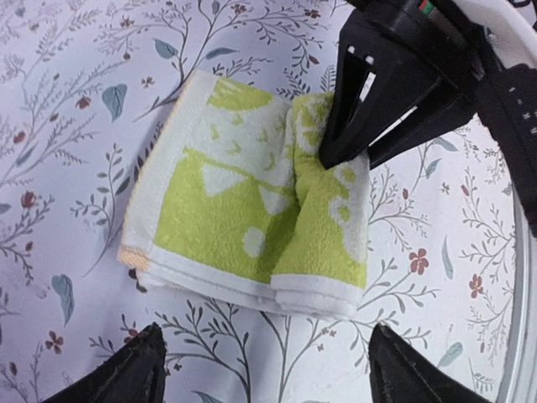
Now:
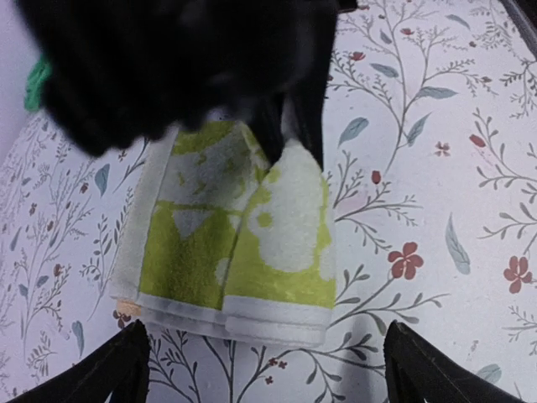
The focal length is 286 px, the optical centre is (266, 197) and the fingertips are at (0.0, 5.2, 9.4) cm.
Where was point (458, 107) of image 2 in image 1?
[457, 161]
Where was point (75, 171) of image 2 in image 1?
[70, 78]
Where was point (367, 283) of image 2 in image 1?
[395, 272]
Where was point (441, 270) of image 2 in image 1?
[438, 273]
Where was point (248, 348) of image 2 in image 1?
[304, 319]
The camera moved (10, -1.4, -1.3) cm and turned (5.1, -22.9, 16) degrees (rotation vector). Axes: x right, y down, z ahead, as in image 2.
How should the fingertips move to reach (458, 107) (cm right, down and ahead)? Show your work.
In image 1: (457, 161)
Lens distortion: too large to triangulate
Depth by eye ≈ 14.9 cm
Right of the camera ≈ 12.3 cm
Down from the camera ≈ -5.8 cm
From the fingertips = (right, down, depth) - fingertips = (12.3, -5.8, 14.9) - (0.0, 5.2, 9.4) = (12.3, -11.0, 5.5) cm
Between the fingers? no
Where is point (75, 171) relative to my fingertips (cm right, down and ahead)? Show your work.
In image 1: (70, 78)
Lens distortion: large, but it has little effect on this depth
Without the rotation = (70, 78) rotated by (-5.1, 22.9, -16) degrees = (193, 157)
Shift in x = 193 - 75 = 118 px
Pixels from centre = 193 - 266 = -73 px
Depth = (focal length × move right - pixels from centre × move ahead) / shift = (286 × 10 - (-73) × (-1.3)) / 118 = (2860 - 94.9) / 118 = 2765.1 / 118 = 23.4 cm
Right of the camera ≈ -18.4 cm
Down from the camera ≈ -2.5 cm
From the fingertips = (right, down, depth) - fingertips = (-18.4, -2.5, 23.4) - (0.0, 5.2, 9.4) = (-18.4, -7.7, 14.0) cm
Between the fingers? no
